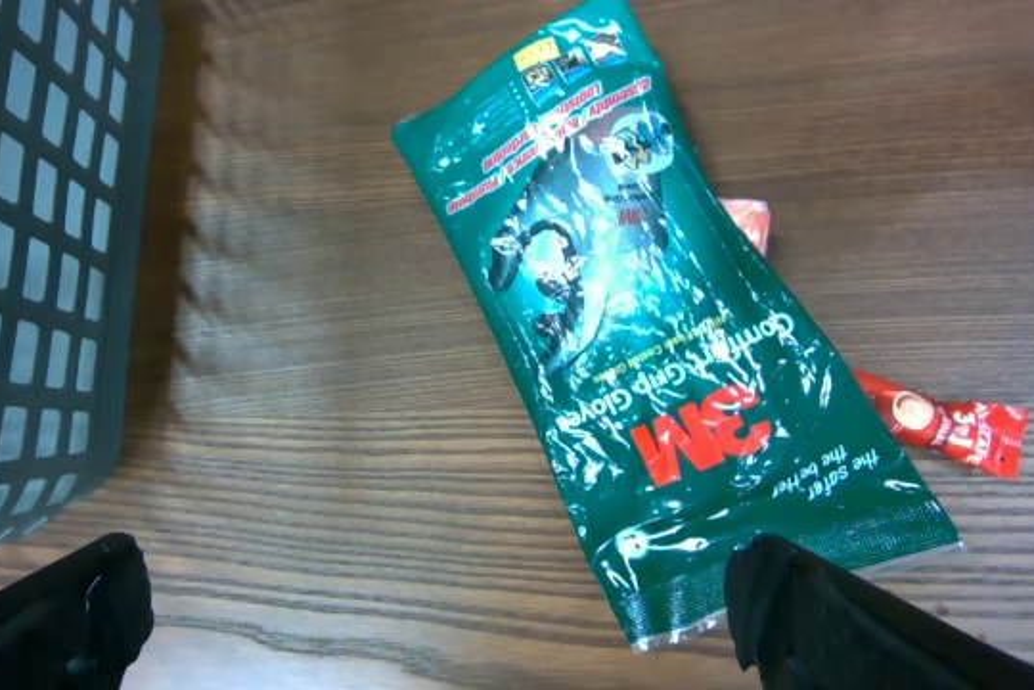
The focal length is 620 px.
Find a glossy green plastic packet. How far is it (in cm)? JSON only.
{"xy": [638, 365], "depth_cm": 28.9}
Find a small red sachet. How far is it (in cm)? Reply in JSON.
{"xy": [944, 422], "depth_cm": 28.4}
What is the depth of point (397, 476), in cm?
33.1
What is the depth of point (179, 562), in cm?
34.1
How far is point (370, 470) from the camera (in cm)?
33.4
